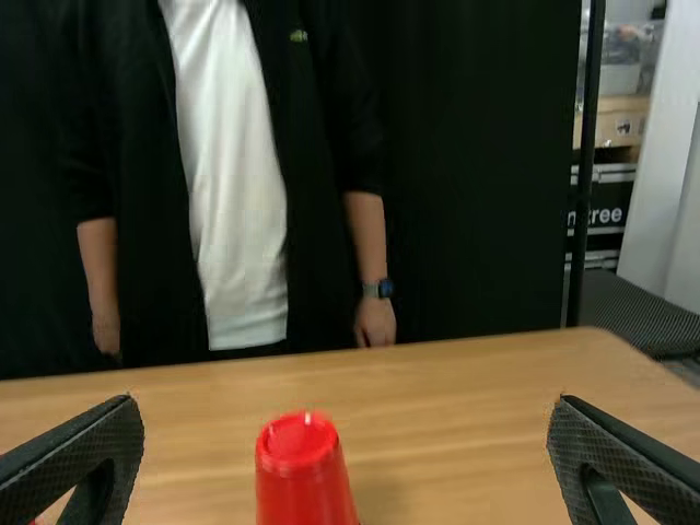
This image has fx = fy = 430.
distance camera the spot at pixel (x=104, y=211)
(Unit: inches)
27.0 in.
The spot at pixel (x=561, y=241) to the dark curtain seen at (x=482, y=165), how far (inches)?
Roughly 12.3 in in a straight line.
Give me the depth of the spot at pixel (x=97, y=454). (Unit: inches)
I'd estimate 3.1 in.
